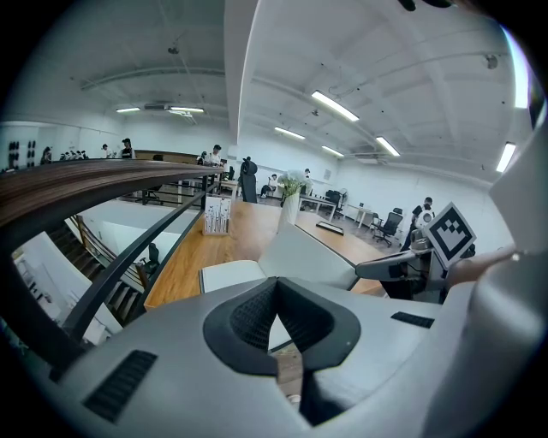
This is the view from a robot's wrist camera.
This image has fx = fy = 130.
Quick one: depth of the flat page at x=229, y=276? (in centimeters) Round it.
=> 27
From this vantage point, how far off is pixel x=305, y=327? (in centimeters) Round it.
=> 7
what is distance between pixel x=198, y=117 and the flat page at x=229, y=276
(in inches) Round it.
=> 257
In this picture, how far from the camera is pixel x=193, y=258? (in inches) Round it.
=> 12
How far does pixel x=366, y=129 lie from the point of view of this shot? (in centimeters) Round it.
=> 337
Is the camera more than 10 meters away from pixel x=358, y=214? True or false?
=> false
